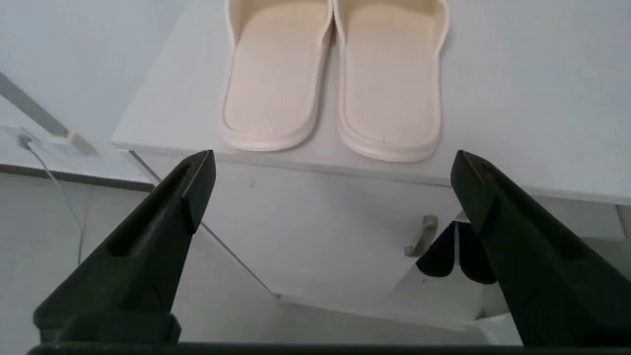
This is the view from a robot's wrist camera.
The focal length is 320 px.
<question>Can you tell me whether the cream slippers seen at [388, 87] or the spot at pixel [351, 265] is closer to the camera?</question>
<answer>The cream slippers seen at [388, 87]</answer>
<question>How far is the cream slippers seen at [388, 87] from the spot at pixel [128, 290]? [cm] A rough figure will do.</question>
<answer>About 27 cm</answer>
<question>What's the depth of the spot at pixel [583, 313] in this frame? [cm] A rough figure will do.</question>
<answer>About 7 cm</answer>
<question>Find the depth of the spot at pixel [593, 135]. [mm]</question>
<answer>About 269 mm</answer>
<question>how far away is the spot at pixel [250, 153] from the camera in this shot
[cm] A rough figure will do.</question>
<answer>About 27 cm</answer>
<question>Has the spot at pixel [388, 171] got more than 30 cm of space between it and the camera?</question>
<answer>No</answer>
